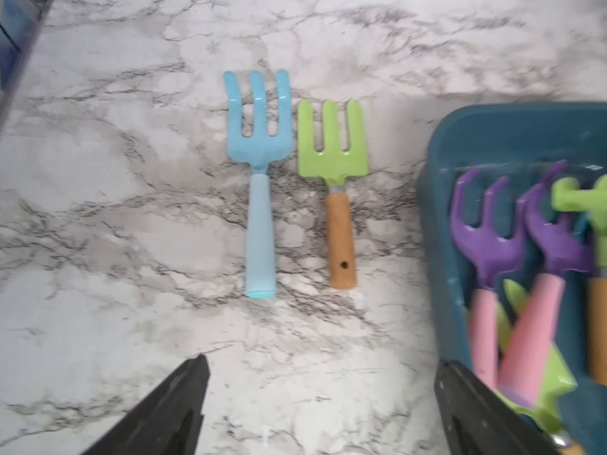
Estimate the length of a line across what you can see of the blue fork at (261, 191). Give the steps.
Actual size ≈ 20.8 cm
Endpoints: (256, 71), (267, 297)
Size in the image = √((267 - 256)² + (297 - 71)²) = 226 px
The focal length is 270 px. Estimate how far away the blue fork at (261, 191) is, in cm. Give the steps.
Depth = focal length × actual size / size in the image = 270 × 20.8 / 226 = 24.8 cm
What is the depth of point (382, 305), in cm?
24.0
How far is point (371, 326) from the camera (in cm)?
23.4
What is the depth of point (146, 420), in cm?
6.6
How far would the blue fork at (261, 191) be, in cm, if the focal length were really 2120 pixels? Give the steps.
Depth = focal length × actual size / size in the image = 2120 × 20.8 / 226 = 195.1 cm
